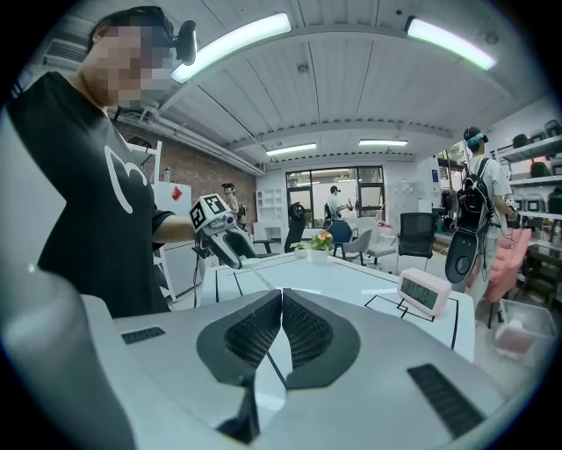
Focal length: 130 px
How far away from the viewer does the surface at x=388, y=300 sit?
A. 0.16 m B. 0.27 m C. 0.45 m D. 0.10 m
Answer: B. 0.27 m
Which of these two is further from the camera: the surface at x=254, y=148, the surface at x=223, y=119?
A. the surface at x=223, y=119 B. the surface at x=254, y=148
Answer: B. the surface at x=254, y=148
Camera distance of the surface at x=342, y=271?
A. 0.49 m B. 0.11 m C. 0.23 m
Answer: A. 0.49 m
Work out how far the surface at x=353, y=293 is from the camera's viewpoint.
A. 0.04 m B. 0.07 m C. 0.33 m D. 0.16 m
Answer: C. 0.33 m
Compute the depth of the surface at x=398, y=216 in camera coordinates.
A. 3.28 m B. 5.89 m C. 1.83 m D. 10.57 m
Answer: A. 3.28 m
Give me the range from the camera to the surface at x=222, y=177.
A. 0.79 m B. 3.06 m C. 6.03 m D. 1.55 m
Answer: B. 3.06 m
